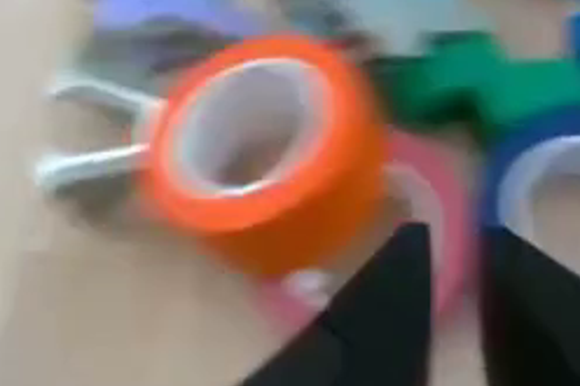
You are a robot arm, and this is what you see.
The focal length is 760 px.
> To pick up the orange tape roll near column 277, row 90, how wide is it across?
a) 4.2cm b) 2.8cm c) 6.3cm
c
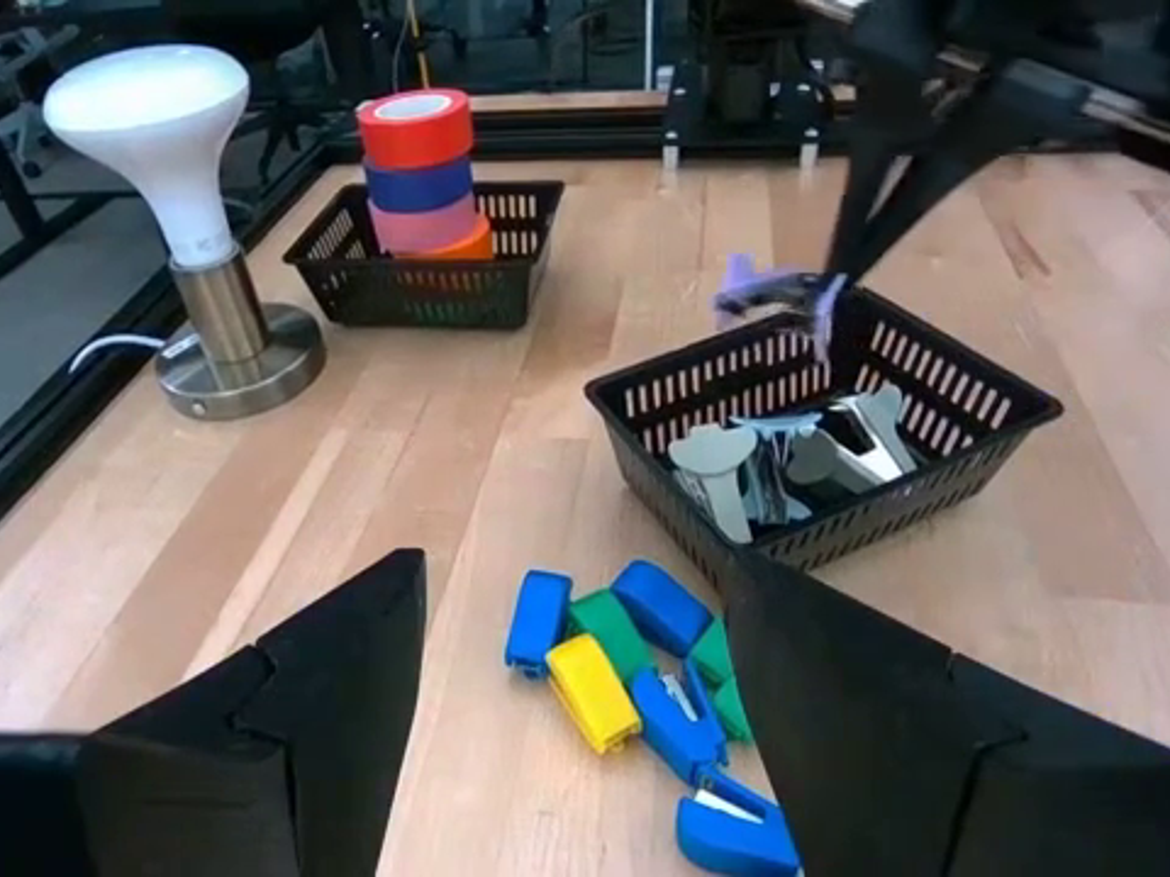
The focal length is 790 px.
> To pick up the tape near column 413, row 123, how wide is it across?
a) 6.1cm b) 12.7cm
a
